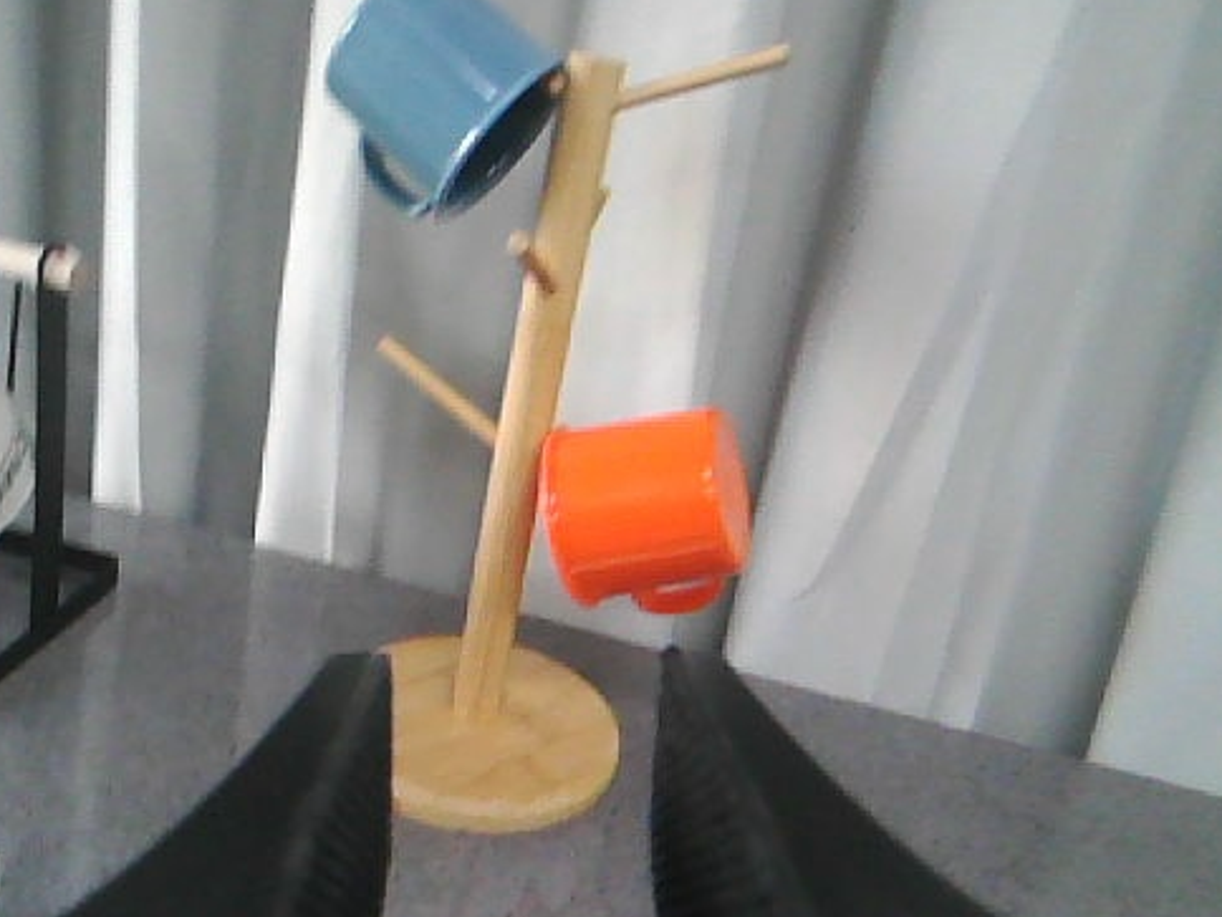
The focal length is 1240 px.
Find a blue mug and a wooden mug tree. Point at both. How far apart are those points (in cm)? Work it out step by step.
Blue mug: at (443, 82), depth ≈ 45.5 cm
Wooden mug tree: at (506, 736), depth ≈ 54.4 cm
Difference across the image ≈ 26.1 cm
Depth difference = 54.4 − 45.5 = 8.9 cm
Distance = √(difference across the image² + depth difference²) = √(26.1² + 8.9²) = 27.6 cm
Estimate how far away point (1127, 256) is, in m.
0.550
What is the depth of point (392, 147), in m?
0.477
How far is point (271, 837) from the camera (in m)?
0.080
